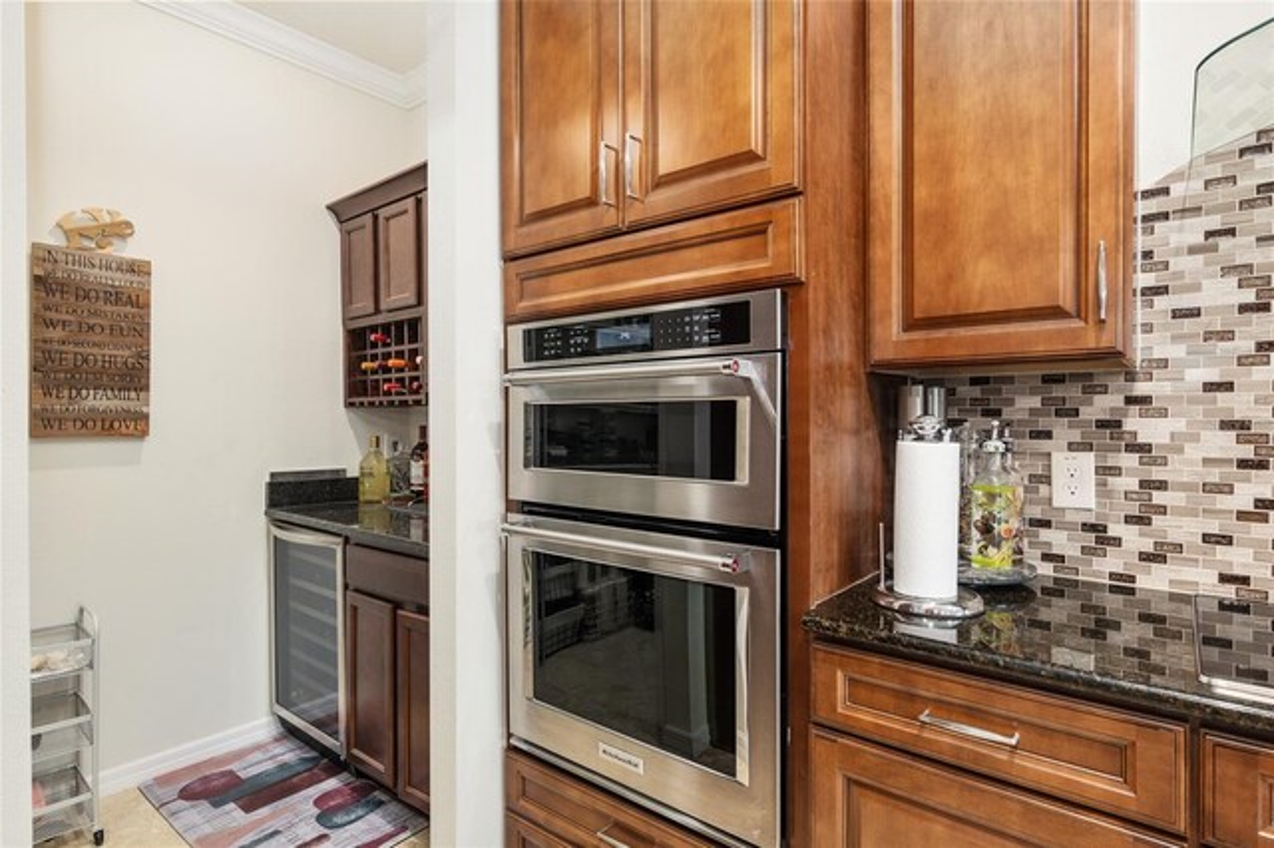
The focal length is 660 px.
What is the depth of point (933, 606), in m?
1.189
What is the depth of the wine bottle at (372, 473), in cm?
292.2
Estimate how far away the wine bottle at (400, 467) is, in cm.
304.7
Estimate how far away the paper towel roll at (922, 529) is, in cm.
122.6
